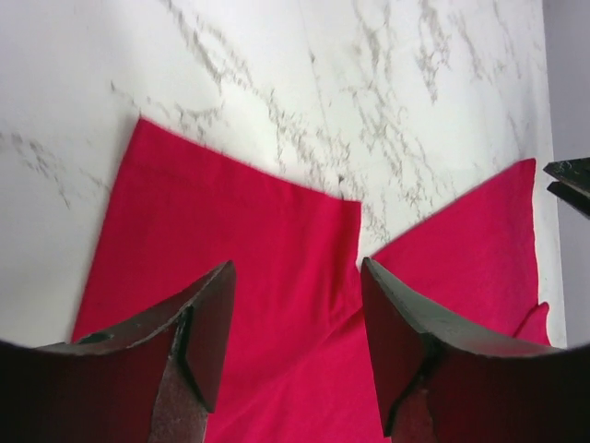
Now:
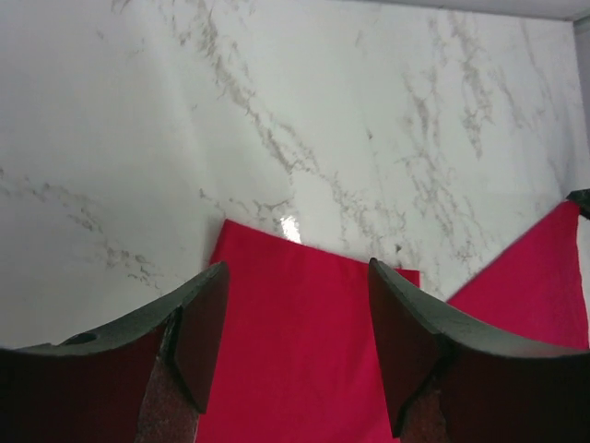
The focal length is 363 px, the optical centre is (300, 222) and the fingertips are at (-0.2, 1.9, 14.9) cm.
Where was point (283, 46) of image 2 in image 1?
out of view
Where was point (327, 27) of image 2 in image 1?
out of view
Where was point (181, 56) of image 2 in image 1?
out of view
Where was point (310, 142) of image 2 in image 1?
[243, 53]
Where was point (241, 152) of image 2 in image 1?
[162, 51]
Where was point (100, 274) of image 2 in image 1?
out of view
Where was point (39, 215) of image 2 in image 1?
out of view
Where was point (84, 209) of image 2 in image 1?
out of view
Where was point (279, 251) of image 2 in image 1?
[205, 162]
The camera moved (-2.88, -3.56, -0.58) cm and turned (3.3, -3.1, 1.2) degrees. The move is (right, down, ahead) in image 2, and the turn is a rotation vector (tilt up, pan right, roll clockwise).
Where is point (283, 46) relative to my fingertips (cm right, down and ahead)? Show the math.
Same point in image 1: out of view, so can't triangulate
Depth ≈ 20.7 cm
Right of the camera = (x - centre x) · depth / focal length = (283 - 300) · 20.7 / 363 = -1.0 cm
Down from the camera = (y - centre y) · depth / focal length = (46 - 222) · 20.7 / 363 = -10.0 cm
From the fingertips = (right, down, depth) - fingertips = (-1.0, -10.0, 20.7) - (-0.2, 1.9, 14.9) = (-0.8, -11.9, 5.8) cm
Between the fingers? no
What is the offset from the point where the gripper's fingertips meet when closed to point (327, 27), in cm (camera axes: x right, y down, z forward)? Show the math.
Same point in image 1: out of view, so can't triangulate
Depth ≈ 22.9 cm
Right of the camera ≈ 1.8 cm
Down from the camera ≈ -12.5 cm
From the fingertips = (right, down, depth) - fingertips = (1.8, -12.5, 22.9) - (-0.2, 1.9, 14.9) = (2.0, -14.4, 8.0) cm
Between the fingers? no
